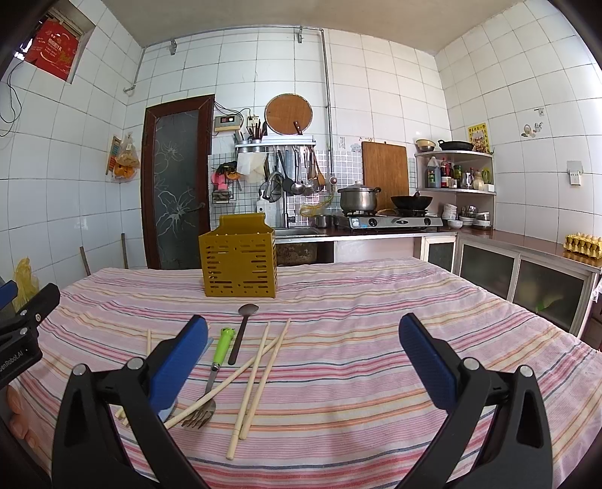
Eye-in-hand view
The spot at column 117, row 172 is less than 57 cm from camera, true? no
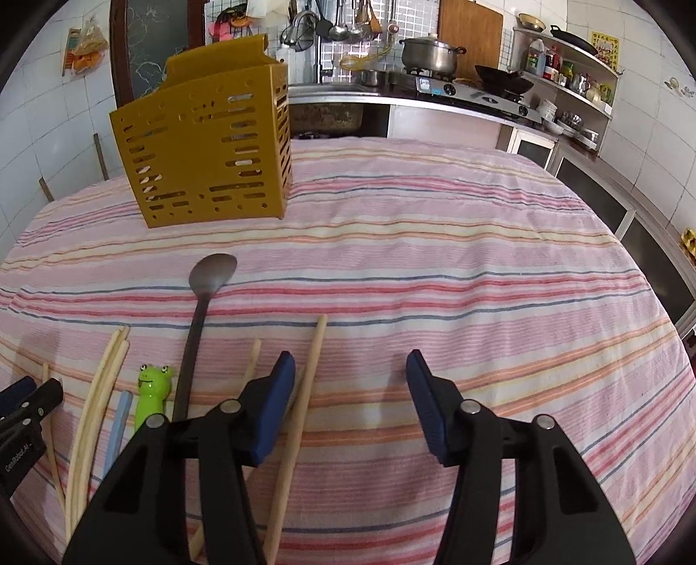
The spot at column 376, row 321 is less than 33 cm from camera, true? yes
